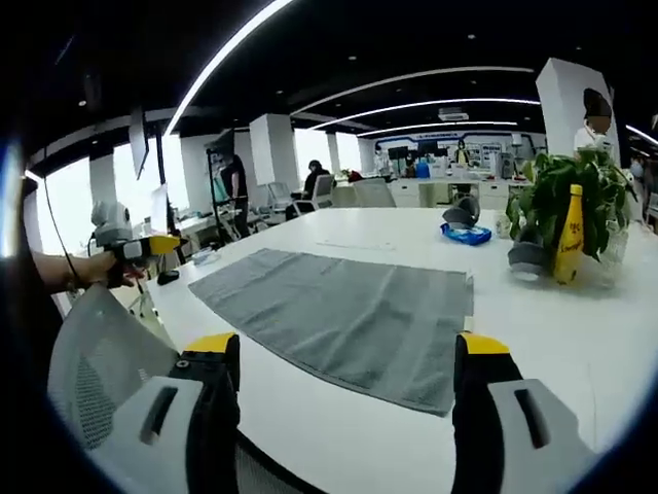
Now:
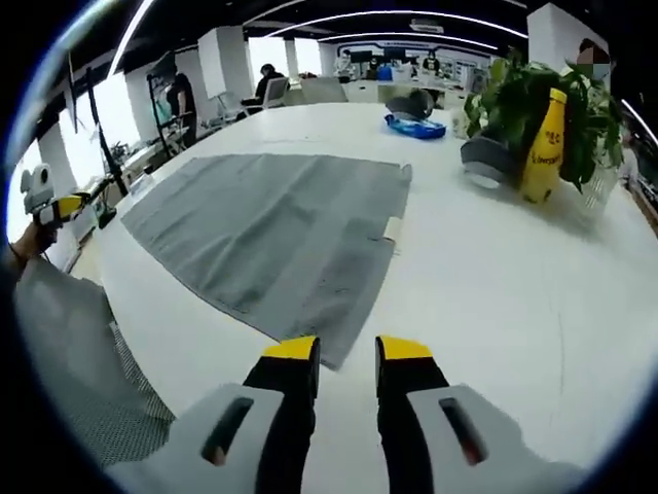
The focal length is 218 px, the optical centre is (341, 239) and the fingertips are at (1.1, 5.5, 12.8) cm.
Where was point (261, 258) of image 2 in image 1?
[372, 349]
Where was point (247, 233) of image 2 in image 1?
[355, 329]
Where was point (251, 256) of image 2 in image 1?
[362, 347]
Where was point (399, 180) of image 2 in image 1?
[466, 285]
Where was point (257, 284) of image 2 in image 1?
[373, 367]
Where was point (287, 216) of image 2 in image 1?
[385, 316]
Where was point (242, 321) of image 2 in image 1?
[368, 395]
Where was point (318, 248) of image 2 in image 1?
[418, 341]
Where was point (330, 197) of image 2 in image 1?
[417, 302]
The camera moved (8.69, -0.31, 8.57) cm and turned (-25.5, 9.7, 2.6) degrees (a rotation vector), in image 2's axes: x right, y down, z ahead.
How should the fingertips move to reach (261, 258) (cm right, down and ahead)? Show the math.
Same point in image 1: (372, 349)
Lens distortion: too large to triangulate
Depth by eye ≈ 22.9 cm
Right of the camera ≈ -8.8 cm
Down from the camera ≈ 2.2 cm
Offset = (right, down, depth) - fingertips = (-8.8, 2.2, 22.9) - (1.1, 5.5, 12.8) = (-9.9, -3.3, 10.1) cm
Between the fingers? no
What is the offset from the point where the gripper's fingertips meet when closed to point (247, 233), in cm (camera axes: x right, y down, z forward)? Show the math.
Same point in image 1: (355, 329)
Lens distortion: too large to triangulate
Depth by eye ≈ 26.2 cm
Right of the camera ≈ -12.1 cm
Down from the camera ≈ -0.8 cm
Offset = (right, down, depth) - fingertips = (-12.1, -0.8, 26.2) - (1.1, 5.5, 12.8) = (-13.2, -6.3, 13.4) cm
Between the fingers? no
